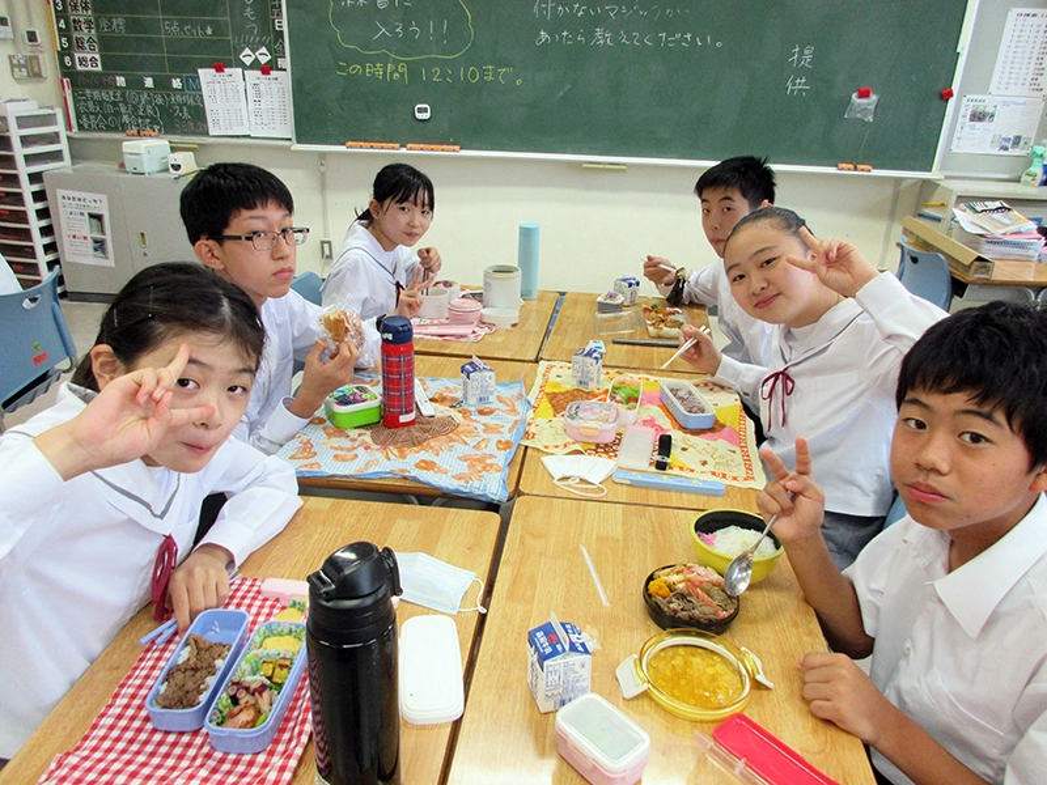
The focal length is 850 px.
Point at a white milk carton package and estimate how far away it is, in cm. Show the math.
Position in the image: (558, 663)
Edges: (554, 711), (555, 618)
Span in the image = sqrt((555 - 554)^2 + (711 - 618)^2) = 93 px
Actual span ≈ 9.5 cm
Depth = focal length * actual span / span in the image = 850 * 9.5 / 93 = 86.8 cm
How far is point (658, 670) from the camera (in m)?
0.934
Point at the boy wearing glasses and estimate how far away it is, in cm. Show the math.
Position in the image: (265, 271)
Edges: (225, 164), (306, 420)
Span in the image = sqrt((306 - 225)^2 + (420 - 164)^2) = 269 px
Actual span ≈ 50.0 cm
Depth = focal length * actual span / span in the image = 850 * 50.0 / 269 = 158.0 cm
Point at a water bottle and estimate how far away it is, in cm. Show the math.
Position in the image: (398, 372)
Edges: (397, 317), (398, 427)
Span in the image = sqrt((398 - 397)^2 + (427 - 317)^2) = 110 px
Actual span ≈ 18.5 cm
Depth = focal length * actual span / span in the image = 850 * 18.5 / 110 = 143.0 cm
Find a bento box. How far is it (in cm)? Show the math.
Position in the image: (258, 690)
Edges: (225, 751), (293, 622)
Span in the image = sqrt((293 - 225)^2 + (751 - 622)^2) = 146 px
Actual span ≈ 14.7 cm
Depth = focal length * actual span / span in the image = 850 * 14.7 / 146 = 85.6 cm
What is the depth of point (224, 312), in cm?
101.9
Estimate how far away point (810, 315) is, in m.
1.516
